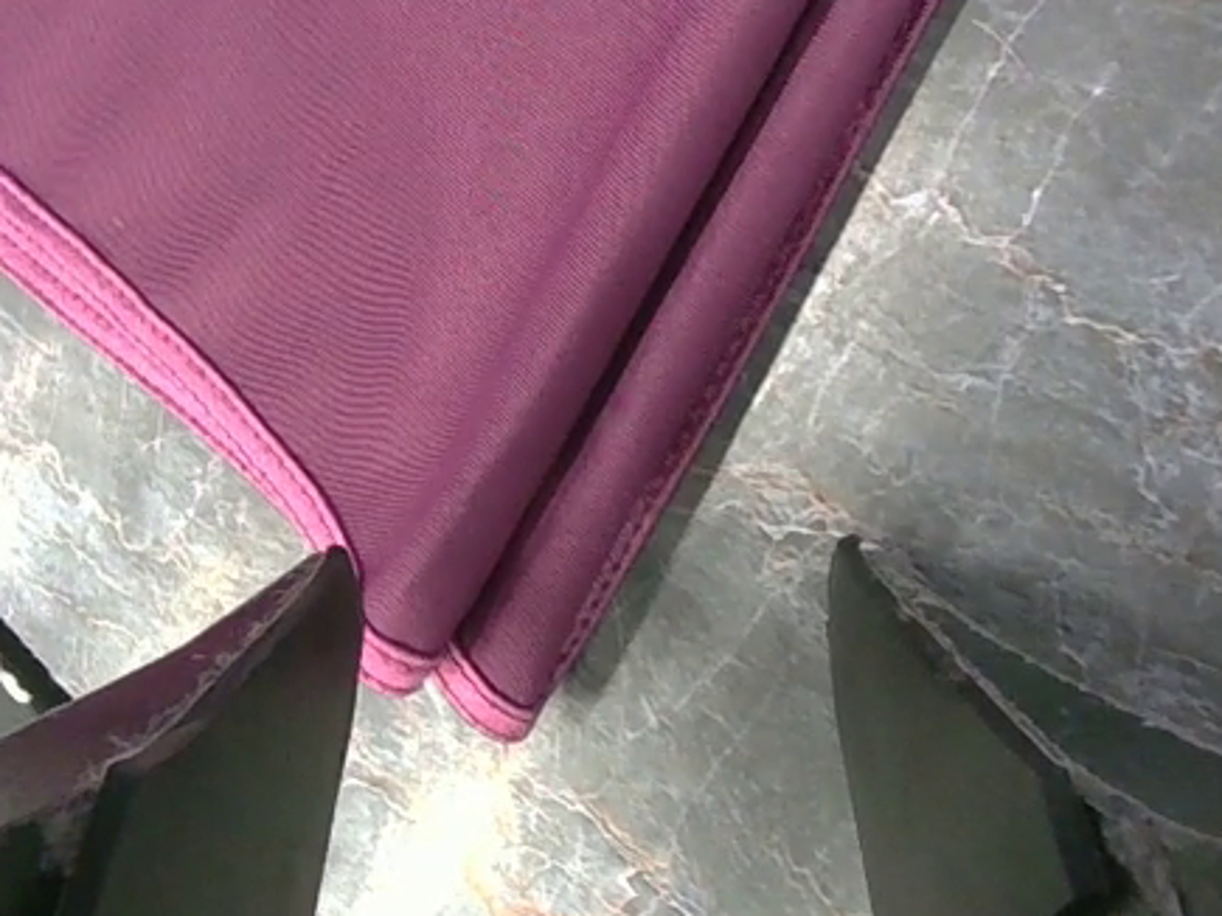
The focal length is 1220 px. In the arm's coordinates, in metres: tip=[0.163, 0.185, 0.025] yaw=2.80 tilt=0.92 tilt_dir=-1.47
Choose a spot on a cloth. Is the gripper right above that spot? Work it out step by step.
Cloth: at (377, 63)
Going straight down, the gripper lands at: (665, 551)
Offset right in the picture: about -0.049 m
Offset up in the picture: about 0.071 m
Picture right, in the arm's axes = (cos(yaw), sin(yaw)) = (cos(2.80), sin(2.80)) = (-0.942, 0.335)
Picture up, in the arm's axes = (-sin(yaw), cos(yaw)) = (-0.335, -0.942)
Move = offset right * picture right + offset up * picture up = -0.049 * (-0.942, 0.335) + 0.071 * (-0.335, -0.942) = (0.022, -0.083) m
New position = tip + move = (0.163, 0.185) + (0.022, -0.083) = (0.185, 0.102) m
Distance to move = sqrt(0.022^2 + (-0.083)^2) = 0.086 m
Lined up (within 0.02 m)? 0.086 >= 0.02, so no
